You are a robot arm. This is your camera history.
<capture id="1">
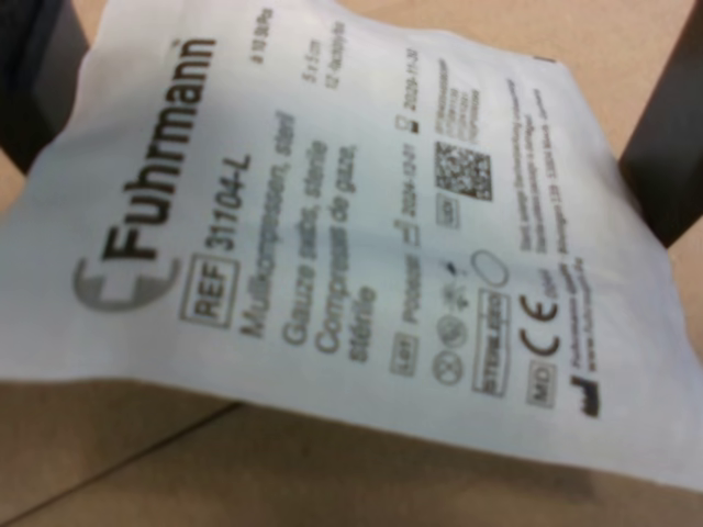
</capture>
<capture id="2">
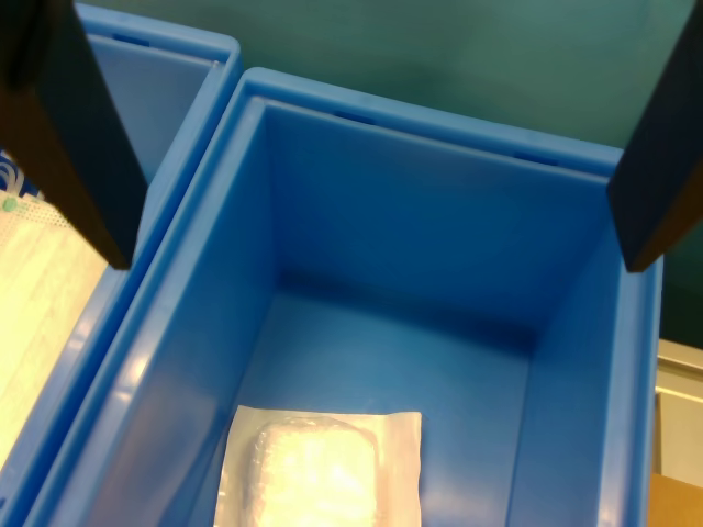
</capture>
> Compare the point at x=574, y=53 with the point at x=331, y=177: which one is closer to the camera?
point at x=331, y=177
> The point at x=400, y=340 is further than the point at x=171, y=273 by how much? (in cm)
12.8
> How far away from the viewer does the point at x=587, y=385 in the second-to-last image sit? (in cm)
7.8
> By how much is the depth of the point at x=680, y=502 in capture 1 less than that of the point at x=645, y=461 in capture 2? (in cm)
9.7
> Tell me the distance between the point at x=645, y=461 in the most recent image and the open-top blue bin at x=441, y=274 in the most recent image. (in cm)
14.0
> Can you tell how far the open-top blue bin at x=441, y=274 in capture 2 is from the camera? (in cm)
31.5
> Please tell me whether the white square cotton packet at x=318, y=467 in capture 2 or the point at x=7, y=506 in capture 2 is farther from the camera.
white square cotton packet at x=318, y=467 in capture 2
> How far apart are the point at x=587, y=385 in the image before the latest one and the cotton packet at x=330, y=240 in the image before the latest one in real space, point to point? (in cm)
3.5
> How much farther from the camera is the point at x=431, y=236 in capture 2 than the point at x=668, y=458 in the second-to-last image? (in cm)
21.6
